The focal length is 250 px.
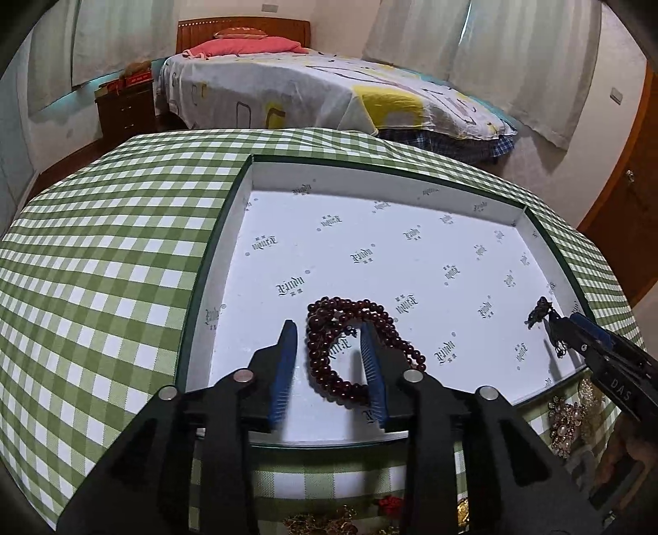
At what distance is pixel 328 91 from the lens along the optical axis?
1.296 feet

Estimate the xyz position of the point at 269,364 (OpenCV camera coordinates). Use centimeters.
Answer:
(-2.2, 3.6, 8.6)

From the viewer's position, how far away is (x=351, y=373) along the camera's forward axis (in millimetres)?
127

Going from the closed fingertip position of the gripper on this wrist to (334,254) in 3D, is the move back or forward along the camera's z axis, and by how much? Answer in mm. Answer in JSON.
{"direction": "forward", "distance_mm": 52}

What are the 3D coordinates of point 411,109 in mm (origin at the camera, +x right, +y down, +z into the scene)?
(181, -342, 459)

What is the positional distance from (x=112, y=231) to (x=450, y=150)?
881 mm

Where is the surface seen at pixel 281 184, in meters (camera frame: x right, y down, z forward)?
(-0.044, -0.074, 0.221)

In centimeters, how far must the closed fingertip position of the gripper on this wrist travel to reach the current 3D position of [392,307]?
5.2

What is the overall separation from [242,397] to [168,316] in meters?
0.095

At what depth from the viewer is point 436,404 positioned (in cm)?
6.3

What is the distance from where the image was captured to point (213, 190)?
0.217 m

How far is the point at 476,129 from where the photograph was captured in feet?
2.528

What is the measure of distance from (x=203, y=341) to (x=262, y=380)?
5.1cm

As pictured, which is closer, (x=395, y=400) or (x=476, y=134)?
(x=395, y=400)

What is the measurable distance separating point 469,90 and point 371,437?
1837mm

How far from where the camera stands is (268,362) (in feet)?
0.286

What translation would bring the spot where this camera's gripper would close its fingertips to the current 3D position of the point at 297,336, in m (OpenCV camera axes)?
(-0.017, 0.005, 0.007)

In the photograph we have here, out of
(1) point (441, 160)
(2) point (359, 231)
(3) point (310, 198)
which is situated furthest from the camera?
(1) point (441, 160)

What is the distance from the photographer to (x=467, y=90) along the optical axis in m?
1.169

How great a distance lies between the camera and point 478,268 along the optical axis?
0.656 ft

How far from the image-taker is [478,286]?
7.34 inches

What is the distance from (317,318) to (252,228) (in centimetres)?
9.6

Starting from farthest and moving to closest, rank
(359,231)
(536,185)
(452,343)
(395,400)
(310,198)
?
(536,185), (310,198), (359,231), (452,343), (395,400)

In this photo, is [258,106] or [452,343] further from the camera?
[258,106]

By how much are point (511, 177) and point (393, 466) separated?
1.807 meters

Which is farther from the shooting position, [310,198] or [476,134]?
[476,134]

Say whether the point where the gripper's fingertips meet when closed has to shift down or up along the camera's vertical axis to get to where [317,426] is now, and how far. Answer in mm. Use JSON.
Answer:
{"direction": "down", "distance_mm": 44}
